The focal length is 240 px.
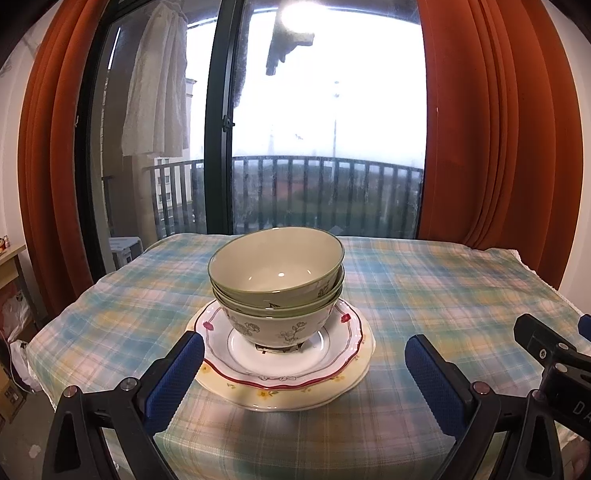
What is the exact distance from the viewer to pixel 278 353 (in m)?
0.230

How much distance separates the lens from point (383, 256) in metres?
0.567

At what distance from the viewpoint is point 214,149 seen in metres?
0.748

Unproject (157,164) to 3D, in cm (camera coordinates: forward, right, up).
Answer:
(135.4, -90.7, 51.3)

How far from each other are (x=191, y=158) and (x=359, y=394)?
1.350 meters

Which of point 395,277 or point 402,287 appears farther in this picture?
point 395,277

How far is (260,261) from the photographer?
0.258 metres

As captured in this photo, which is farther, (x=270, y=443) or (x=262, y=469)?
(x=270, y=443)

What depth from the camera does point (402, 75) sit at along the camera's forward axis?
24.91 inches

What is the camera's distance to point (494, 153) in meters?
0.485

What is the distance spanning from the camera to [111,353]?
22.4 centimetres

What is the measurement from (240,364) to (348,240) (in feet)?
1.687

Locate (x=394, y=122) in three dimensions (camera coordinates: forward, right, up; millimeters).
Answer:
(707, 330, 408)

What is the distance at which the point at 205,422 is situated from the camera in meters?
0.164

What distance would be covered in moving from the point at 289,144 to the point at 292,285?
25.89 inches

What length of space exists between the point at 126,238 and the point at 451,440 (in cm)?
202.2

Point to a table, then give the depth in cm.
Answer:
[437,296], 38.9 cm

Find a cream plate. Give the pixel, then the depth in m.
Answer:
(332, 394), 0.162 m

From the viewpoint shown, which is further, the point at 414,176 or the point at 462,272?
the point at 414,176
